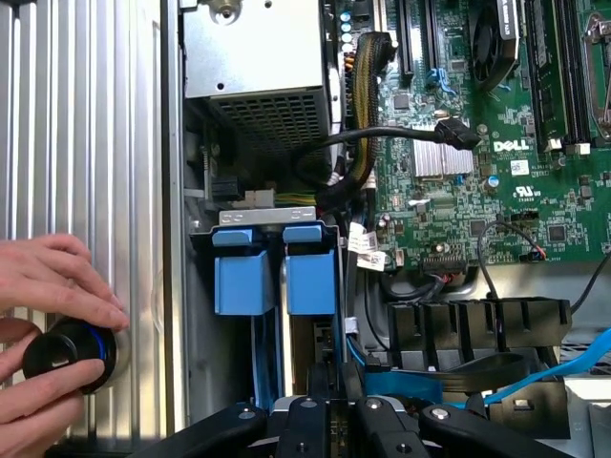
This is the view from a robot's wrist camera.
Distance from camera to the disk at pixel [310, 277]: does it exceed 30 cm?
No
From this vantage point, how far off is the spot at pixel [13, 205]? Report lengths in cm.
36.1
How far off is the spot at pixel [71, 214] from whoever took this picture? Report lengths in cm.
35.5
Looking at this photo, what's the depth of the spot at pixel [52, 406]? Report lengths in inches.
10.4
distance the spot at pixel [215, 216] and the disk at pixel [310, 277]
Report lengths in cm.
6.1
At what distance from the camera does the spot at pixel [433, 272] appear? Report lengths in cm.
28.9
